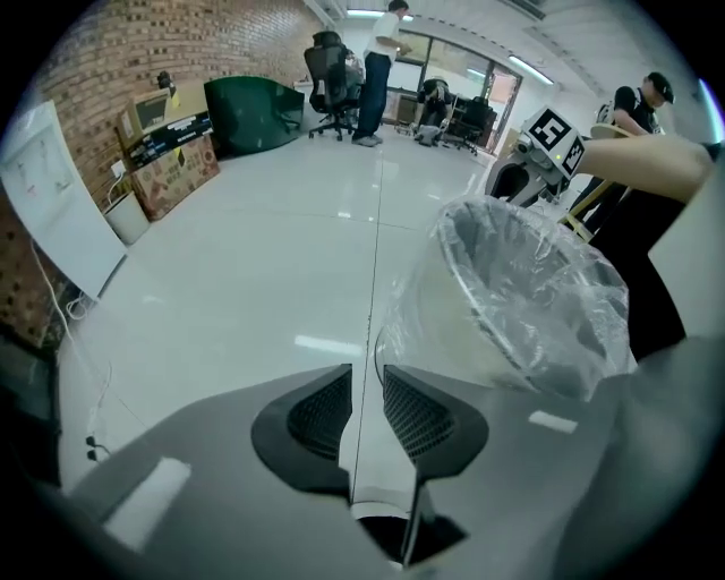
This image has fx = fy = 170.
Operator: Which is at a greater distance from the camera, the point at column 344, row 435 or the point at column 475, row 193? Reply in plain English.
Robot: The point at column 475, row 193 is more distant.
Operator: What distance is the point at column 363, row 252 from the camera at? Reply in plain English.
Robot: 53.8 centimeters.
Operator: Please determine how far apart the point at column 219, row 296 and the point at column 290, row 203 are. Reply in plain English.
Robot: Roughly 48.3 centimeters in a straight line.
Operator: ok so the point at column 290, row 203 and the point at column 224, row 231, which one is further away from the camera in this shot
Reply in plain English.
Robot: the point at column 290, row 203
Operator: Estimate the camera's range to the point at column 219, row 296. Reply in plain English.
Robot: It's 38.6 centimeters away.
Operator: How far is the point at column 212, row 359 from where the picture was taken? Reply in plain English.
Robot: It's about 29.4 centimeters away.
